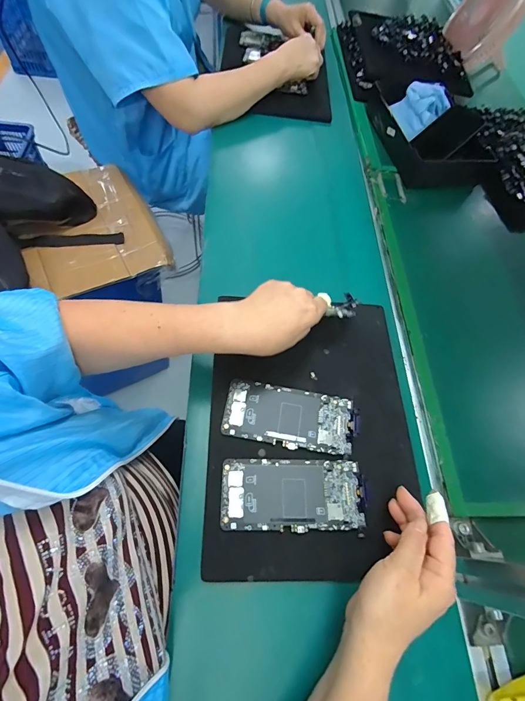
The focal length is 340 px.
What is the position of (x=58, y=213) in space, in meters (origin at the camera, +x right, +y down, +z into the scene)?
(-0.416, -0.278, 0.703)

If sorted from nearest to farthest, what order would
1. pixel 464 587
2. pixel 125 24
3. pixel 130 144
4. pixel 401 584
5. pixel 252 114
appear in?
pixel 401 584 → pixel 464 587 → pixel 125 24 → pixel 252 114 → pixel 130 144

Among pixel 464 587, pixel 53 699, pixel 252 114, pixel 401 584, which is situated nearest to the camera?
pixel 53 699

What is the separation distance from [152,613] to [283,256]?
695 mm

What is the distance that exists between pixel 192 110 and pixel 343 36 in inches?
19.05

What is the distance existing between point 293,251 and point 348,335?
0.384m

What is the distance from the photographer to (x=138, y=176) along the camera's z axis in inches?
36.00

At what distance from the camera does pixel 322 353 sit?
0.478 metres

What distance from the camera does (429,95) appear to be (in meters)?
0.663

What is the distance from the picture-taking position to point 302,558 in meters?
0.360

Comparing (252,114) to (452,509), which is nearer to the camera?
(452,509)

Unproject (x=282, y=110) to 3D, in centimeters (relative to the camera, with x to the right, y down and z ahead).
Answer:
(4.3, -52.2, 75.0)

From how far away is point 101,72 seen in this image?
662 mm

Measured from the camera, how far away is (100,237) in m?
0.724

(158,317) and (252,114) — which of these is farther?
(252,114)

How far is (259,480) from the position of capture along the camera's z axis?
390mm

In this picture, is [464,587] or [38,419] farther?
[464,587]

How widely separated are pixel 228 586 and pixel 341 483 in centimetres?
17.3

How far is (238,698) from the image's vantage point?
329 millimetres

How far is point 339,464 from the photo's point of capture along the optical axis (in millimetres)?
405

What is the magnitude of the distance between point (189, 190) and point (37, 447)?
0.871m

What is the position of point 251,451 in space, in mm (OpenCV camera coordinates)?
(-13, 118, 405)

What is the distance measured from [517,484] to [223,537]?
0.360 meters
